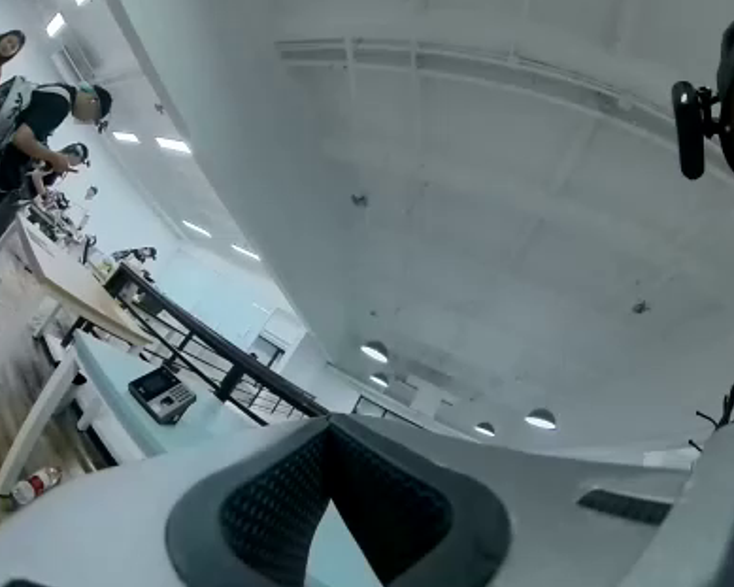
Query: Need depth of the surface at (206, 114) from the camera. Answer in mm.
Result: 1972 mm
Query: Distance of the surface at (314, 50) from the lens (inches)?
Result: 82 in
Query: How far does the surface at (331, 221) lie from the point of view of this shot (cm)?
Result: 448 cm
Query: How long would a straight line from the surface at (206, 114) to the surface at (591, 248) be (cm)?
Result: 408 cm
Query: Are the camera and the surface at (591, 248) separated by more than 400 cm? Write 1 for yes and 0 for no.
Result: 0
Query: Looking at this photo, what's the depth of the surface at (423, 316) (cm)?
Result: 535 cm
